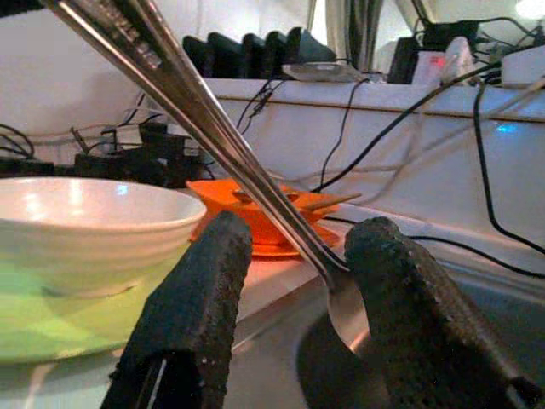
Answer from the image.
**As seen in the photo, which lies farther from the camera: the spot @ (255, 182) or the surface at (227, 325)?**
My answer is the spot @ (255, 182).

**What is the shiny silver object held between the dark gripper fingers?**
It is a metal utensil with a long handle.

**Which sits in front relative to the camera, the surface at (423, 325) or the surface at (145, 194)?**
The nearer one is the surface at (423, 325).

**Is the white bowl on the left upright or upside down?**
Upright

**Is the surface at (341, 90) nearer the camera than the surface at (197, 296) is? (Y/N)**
N

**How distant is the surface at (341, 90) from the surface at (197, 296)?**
Just about 563 mm.

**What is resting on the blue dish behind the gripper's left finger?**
The dish there is orange, not blue; a brownish utensil rests on it.

